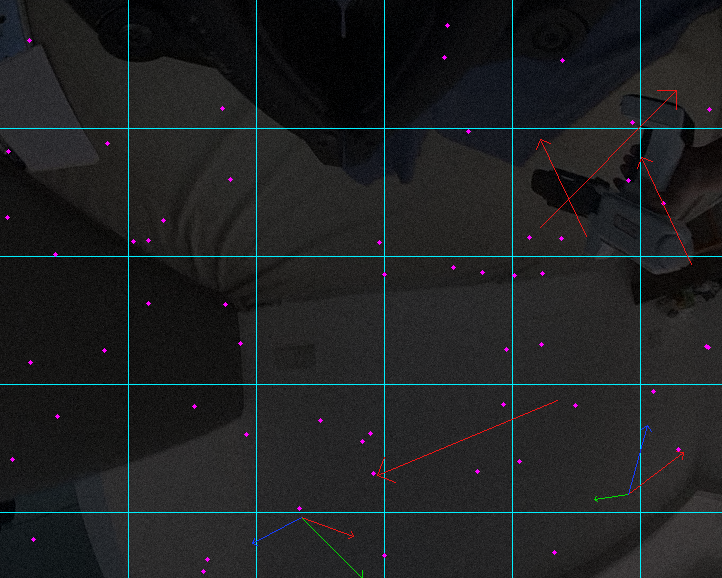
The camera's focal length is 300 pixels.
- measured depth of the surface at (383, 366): 126.8 cm.
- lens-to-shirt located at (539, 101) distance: 32.7 cm.
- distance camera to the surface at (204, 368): 84.6 cm.
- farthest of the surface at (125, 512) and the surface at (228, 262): The surface at (228, 262).
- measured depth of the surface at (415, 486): 113.8 cm.
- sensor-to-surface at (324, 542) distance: 105.5 cm.
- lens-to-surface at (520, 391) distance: 124.9 cm.
